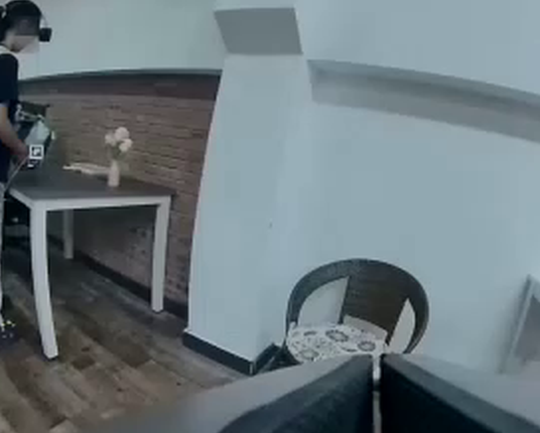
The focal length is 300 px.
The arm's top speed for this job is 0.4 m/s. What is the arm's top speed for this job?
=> The arm's top speed is 0.4 m/s.
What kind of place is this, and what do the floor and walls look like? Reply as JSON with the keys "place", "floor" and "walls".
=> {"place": "indoor room", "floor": "brown wood-look planks", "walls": "pale, with a brick-patterned section"}
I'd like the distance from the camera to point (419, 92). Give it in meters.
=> 1.104
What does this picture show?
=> It shows a room with a dark wicker chair by a pale wall, a table with a vase of white flowers, and a person partly in view at the left edge.
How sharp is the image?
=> Rather soft and slightly blurry.
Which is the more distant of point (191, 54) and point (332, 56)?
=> point (191, 54)
